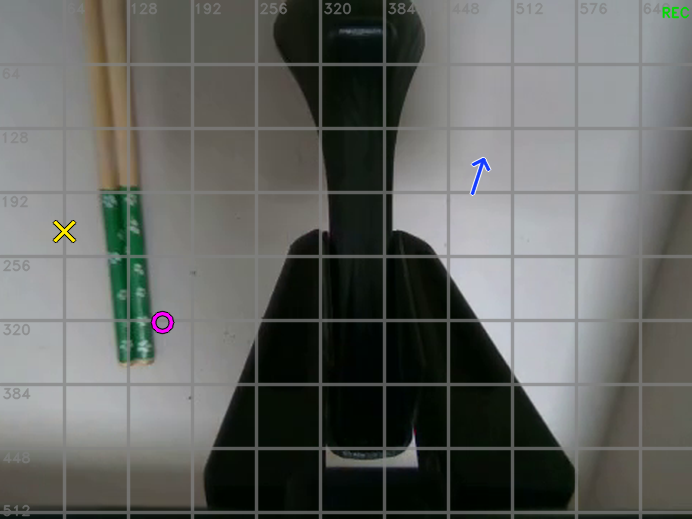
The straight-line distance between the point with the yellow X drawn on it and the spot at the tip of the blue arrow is 0.174 m.
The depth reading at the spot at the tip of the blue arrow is 0.188 m.
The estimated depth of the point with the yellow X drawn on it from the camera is 0.191 m.
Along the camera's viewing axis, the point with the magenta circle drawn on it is 0.206 m out.
